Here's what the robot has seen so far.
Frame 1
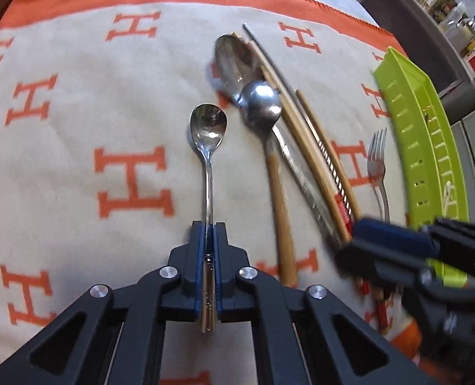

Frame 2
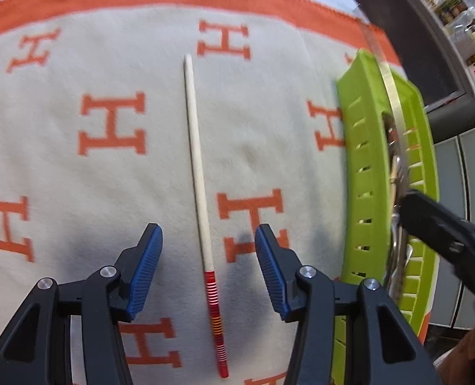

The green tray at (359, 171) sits 6.6 inches from the camera.
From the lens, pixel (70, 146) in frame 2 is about 4.5 inches away.
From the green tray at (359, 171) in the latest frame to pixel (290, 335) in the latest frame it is 5.5 inches.
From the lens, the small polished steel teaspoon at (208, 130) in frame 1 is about 5.4 inches away.
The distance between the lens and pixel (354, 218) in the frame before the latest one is 6.3 inches.
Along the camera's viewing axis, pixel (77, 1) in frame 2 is 4.6 inches out.
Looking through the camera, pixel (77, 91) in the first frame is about 4.8 inches away.
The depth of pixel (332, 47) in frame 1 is 8.4 inches.
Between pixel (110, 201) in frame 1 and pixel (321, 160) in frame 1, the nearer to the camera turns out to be pixel (110, 201) in frame 1.
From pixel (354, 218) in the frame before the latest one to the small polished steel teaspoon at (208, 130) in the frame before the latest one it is 5.0 inches.
